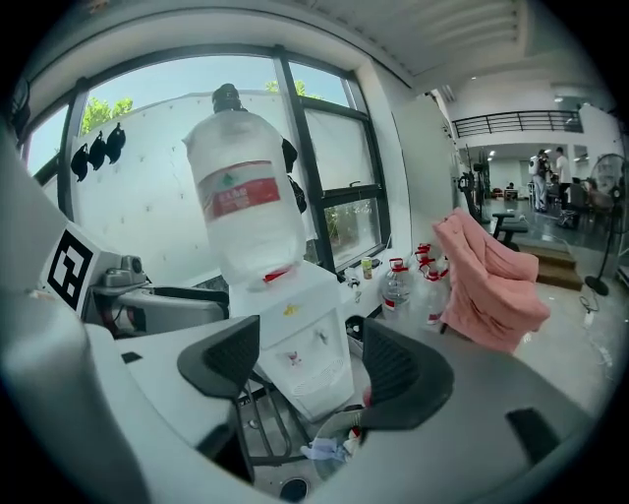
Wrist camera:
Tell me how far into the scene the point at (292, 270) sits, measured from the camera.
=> Close to 0.408 m.
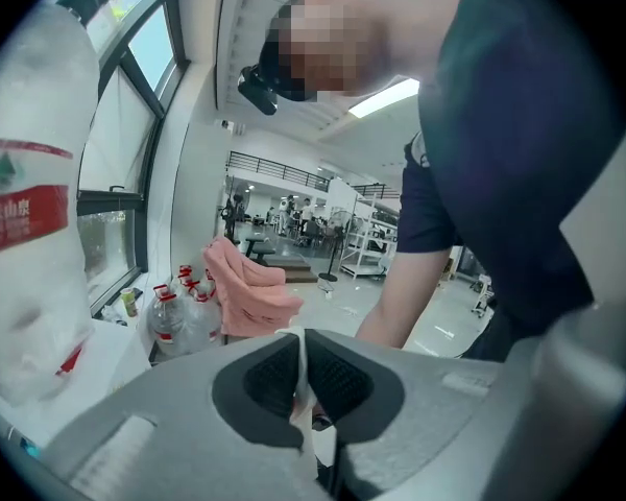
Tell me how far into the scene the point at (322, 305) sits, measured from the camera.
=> Close to 2.113 m.
